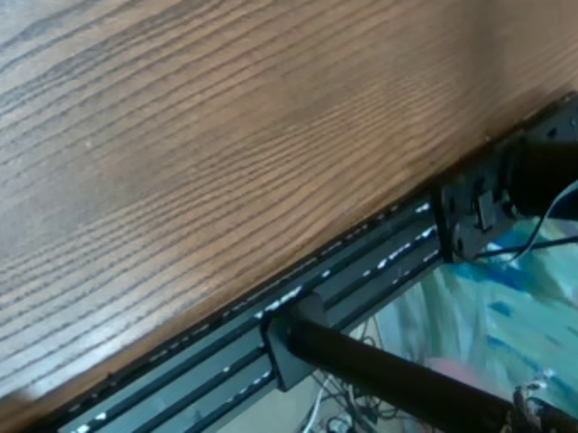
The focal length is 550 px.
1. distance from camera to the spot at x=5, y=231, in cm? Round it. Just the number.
26
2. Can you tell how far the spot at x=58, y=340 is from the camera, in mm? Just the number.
280
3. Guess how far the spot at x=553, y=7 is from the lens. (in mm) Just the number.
533
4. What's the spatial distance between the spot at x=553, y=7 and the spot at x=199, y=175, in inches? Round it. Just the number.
16
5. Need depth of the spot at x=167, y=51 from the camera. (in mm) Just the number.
301
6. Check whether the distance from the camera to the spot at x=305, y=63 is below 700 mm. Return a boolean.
True
